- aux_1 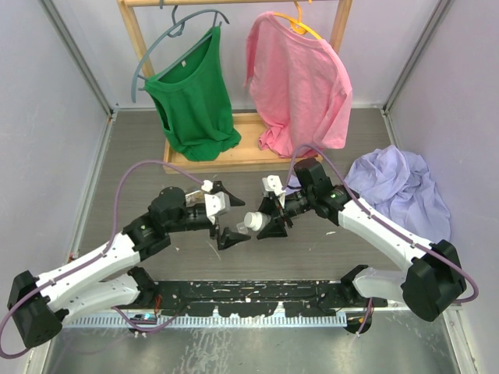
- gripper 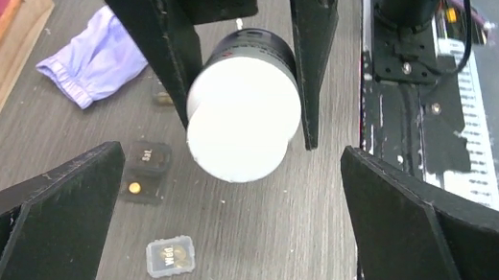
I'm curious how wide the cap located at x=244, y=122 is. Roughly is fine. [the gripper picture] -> It measures about 4 centimetres.
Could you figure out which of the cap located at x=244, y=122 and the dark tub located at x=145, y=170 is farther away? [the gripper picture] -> Farther: the dark tub
